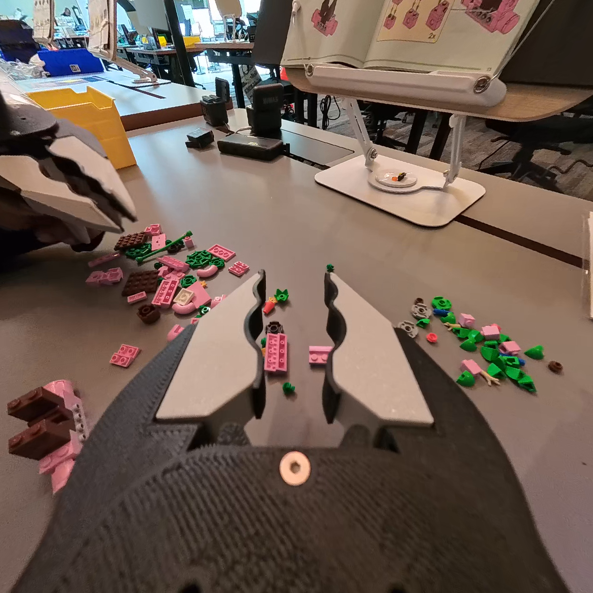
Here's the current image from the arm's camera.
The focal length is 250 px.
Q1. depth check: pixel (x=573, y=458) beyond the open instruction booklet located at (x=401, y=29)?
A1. no

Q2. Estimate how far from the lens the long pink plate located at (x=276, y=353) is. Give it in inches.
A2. 7.6 inches

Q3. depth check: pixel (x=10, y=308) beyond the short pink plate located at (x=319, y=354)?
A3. yes

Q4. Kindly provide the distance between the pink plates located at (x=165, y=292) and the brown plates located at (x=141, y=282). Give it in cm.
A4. 3.9 centimeters

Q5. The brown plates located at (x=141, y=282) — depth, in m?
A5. 0.258 meters

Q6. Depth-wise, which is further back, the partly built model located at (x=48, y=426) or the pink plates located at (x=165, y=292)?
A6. the pink plates

